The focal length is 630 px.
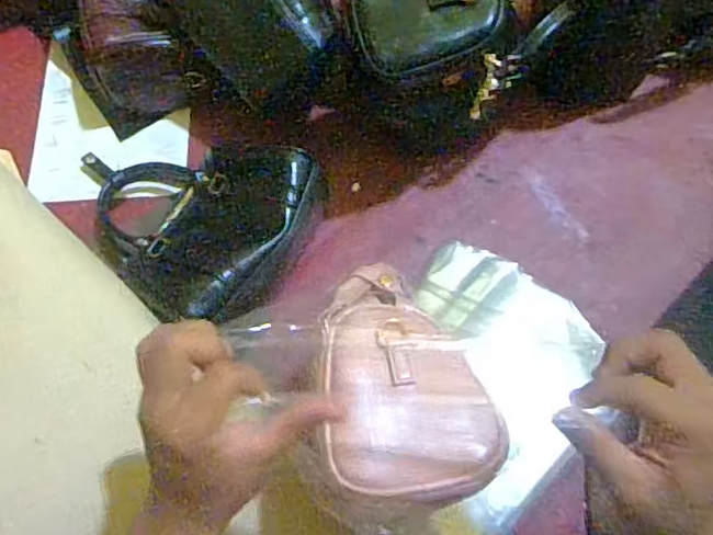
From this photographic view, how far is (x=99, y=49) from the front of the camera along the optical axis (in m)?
0.741

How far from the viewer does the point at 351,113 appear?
74.9 centimetres

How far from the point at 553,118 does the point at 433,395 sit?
0.512 meters

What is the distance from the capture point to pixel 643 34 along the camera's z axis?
75.4 cm

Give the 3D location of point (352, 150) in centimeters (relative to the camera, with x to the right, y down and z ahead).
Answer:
(-0.5, -14.1, 75.8)

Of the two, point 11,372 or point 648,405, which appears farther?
point 11,372

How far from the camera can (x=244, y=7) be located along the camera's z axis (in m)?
0.712

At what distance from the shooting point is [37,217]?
60.5cm

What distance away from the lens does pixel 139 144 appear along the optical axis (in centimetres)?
80.0

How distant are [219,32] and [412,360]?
0.486 meters

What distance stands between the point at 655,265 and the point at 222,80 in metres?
0.553

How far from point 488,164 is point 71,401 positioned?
1.749 ft

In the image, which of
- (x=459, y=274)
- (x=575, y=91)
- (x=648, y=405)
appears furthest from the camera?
(x=575, y=91)

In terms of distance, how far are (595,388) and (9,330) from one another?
1.537 ft

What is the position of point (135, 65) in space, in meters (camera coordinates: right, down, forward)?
(-0.261, -0.239, 0.745)

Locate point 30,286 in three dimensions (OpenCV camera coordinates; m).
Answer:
(-0.290, 0.017, 0.560)

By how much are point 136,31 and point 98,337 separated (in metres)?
0.372

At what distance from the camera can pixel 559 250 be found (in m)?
0.754

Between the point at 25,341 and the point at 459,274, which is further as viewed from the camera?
the point at 459,274

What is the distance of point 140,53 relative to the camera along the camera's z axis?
73.9 centimetres

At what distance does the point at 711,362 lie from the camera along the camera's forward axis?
0.665 meters

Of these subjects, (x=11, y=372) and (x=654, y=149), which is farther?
(x=654, y=149)

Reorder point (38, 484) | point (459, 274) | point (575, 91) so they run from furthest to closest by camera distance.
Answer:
point (575, 91) > point (459, 274) > point (38, 484)
